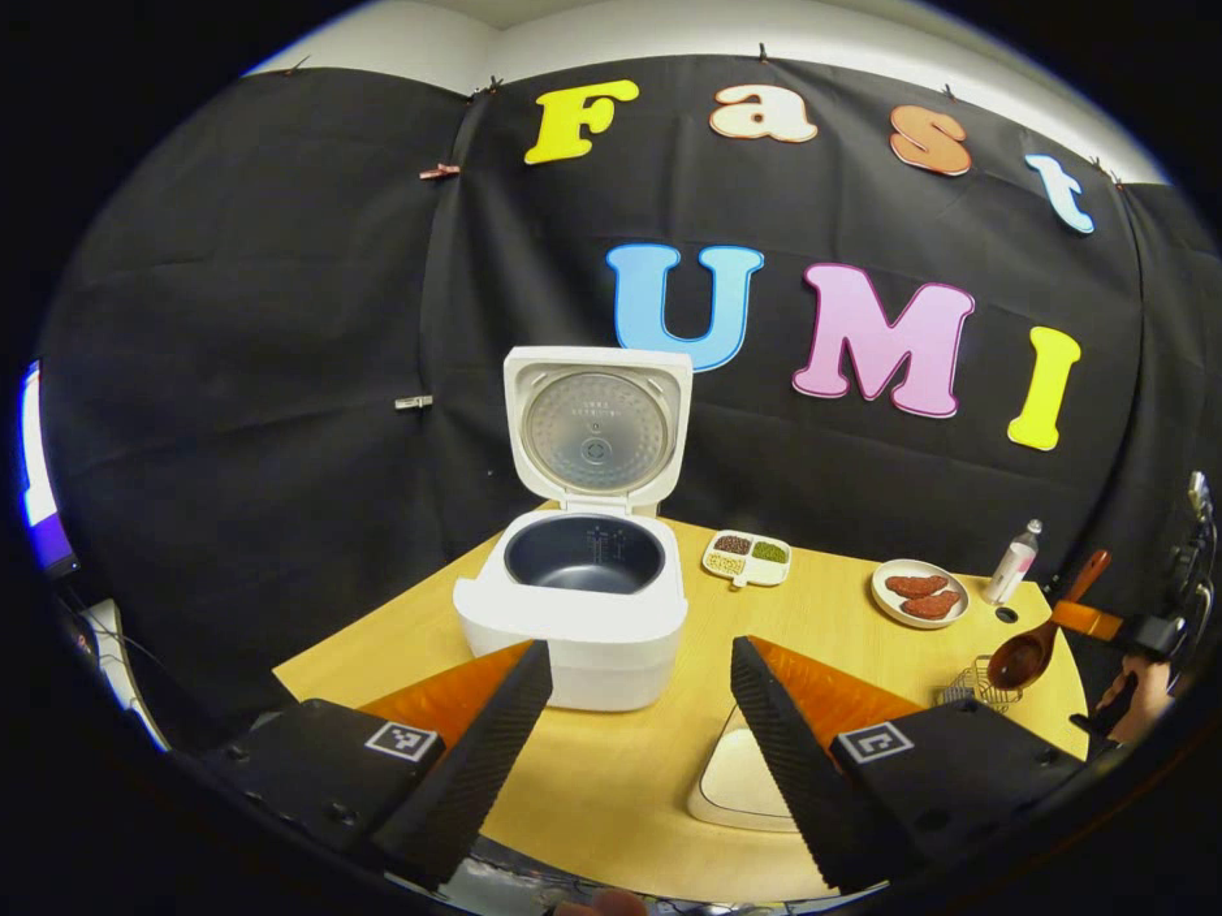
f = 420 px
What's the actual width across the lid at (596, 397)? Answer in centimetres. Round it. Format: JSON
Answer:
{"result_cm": 23}
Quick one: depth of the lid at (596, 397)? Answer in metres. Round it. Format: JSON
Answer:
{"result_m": 0.51}
